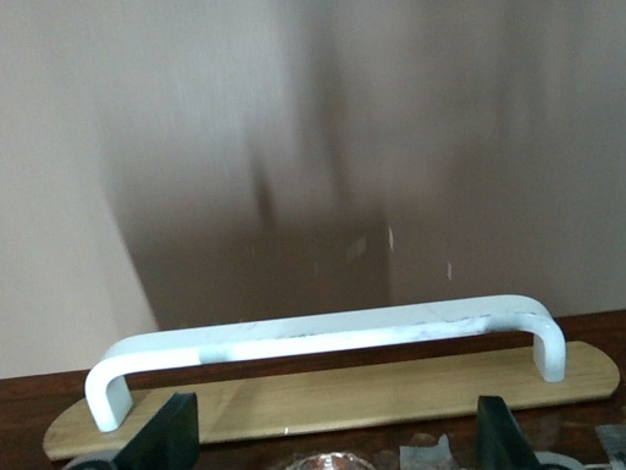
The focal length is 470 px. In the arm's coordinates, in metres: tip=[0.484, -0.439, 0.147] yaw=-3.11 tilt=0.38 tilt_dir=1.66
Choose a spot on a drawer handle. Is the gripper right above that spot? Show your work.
Drawer handle: at (326, 339)
Where the gripper would land: (344, 216)
Offset right in the image ≈ -0.003 m
Offset up in the image ≈ 0.018 m, ignoring height (the point only appears below the landing spot because of the viewpoint)
Image right, in the arm's axes = (cos(yaw), sin(yaw)) = (cos(-3.11), sin(-3.11)) = (-1.000, -0.032)
Image up, in the arm's axes = (-sin(yaw), cos(yaw)) = (0.032, -1.000)
Move = offset right × image right + offset up × image up = -0.003 × (-1.000, -0.032) + 0.018 × (0.032, -1.000) = (0.004, -0.018) m
Target = tip + move = (0.484, -0.439) + (0.004, -0.018) = (0.488, -0.457) m
Length of the move = √(0.004² + (-0.018)²) = 0.018 m
Lined up (within 0.02 m)? 0.018 < 0.02, so yes
